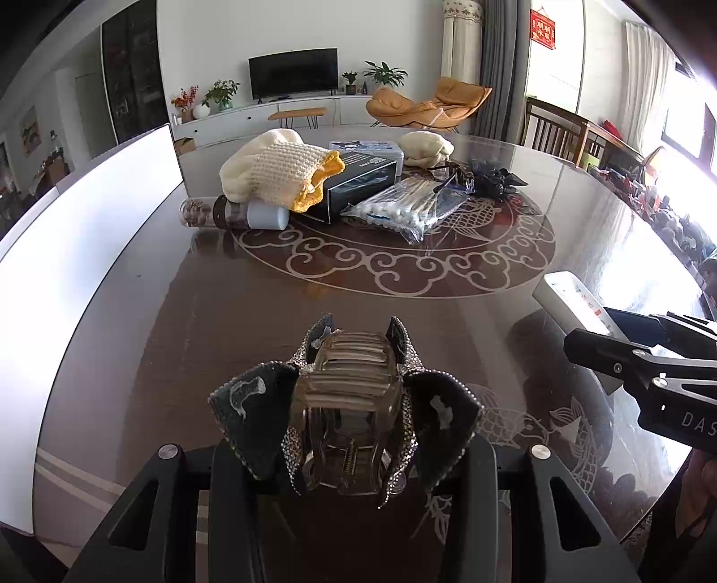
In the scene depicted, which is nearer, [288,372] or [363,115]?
[288,372]

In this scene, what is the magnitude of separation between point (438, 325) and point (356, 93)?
292.1cm

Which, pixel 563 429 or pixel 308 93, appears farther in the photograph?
pixel 308 93

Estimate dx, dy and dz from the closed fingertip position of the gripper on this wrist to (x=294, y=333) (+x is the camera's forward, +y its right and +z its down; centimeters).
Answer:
(1.9, -3.1, -2.2)

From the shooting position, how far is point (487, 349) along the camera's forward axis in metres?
0.141

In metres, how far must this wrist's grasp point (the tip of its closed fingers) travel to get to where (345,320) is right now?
0.039

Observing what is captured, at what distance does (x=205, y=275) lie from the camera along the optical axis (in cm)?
18.4

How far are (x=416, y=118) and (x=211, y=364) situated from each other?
183.9 centimetres

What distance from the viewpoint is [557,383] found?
0.403 feet

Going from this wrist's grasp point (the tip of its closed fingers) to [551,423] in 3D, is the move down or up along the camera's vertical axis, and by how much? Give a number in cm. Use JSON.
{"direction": "down", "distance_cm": 2.4}

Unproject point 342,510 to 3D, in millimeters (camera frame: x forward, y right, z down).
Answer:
(91, -3, 80)

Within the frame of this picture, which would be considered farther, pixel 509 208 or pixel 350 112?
pixel 350 112

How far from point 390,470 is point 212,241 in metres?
0.222

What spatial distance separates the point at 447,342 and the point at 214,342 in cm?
13.1

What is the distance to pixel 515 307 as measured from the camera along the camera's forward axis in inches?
6.33

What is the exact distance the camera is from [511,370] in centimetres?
13.1

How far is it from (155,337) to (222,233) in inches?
4.50

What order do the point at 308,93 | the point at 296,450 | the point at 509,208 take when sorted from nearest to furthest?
the point at 296,450
the point at 509,208
the point at 308,93

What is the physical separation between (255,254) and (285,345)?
0.089 metres

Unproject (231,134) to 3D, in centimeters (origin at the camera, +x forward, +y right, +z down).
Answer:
(215.3, -119.1, -175.9)

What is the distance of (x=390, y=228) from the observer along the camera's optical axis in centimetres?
20.4

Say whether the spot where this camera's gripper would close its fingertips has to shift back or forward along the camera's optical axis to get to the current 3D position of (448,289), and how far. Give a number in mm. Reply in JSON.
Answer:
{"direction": "forward", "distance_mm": 41}

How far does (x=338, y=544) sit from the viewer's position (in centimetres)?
8.1

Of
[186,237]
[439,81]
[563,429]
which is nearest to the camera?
[563,429]

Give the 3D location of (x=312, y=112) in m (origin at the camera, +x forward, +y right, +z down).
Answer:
(1.805, -0.316, -1.605)

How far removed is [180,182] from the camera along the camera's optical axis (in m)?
0.326

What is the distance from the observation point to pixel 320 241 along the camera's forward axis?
20.5cm
